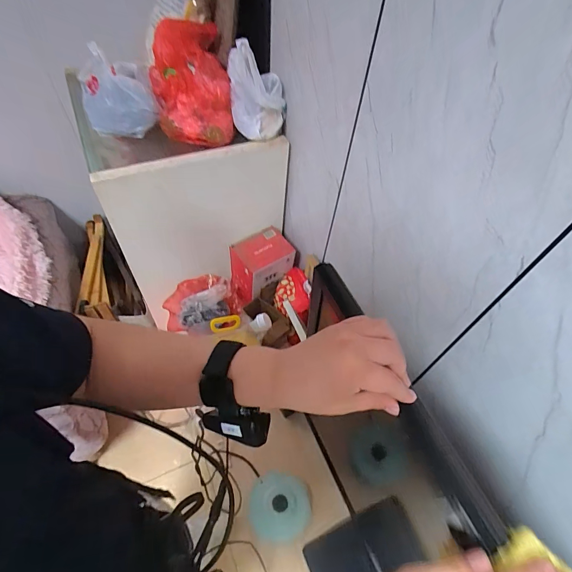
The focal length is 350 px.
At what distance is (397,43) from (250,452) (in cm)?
99.5

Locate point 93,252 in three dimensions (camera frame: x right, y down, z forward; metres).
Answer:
(-0.936, -0.162, 1.684)

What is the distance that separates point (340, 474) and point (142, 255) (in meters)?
0.858

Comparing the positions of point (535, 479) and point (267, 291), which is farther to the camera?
point (267, 291)

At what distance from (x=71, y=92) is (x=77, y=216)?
2.378ft

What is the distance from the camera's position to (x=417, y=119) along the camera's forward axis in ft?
1.722

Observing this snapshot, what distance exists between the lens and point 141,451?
52.01 inches

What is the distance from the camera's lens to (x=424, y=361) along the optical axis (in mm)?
666

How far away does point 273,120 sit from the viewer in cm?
91.0

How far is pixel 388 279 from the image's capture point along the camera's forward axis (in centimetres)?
72.5

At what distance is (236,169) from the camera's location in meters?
0.944

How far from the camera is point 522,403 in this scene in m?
0.502

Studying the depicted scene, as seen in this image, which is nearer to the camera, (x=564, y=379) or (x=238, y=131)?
(x=564, y=379)

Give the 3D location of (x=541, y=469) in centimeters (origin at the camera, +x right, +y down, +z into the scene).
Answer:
(36.2, 26.0, 48.9)

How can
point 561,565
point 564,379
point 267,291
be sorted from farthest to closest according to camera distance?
point 267,291 > point 564,379 > point 561,565

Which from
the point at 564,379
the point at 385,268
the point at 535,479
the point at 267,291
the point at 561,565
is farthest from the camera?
the point at 267,291

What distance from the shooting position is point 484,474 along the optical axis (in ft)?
2.399

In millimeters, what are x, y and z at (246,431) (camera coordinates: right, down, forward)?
(-40, 148, 351)

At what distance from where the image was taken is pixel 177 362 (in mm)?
360

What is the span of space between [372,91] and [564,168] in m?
0.350

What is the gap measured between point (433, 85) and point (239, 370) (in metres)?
0.467

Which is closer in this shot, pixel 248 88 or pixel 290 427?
pixel 248 88

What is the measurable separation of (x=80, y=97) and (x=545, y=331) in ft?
4.153
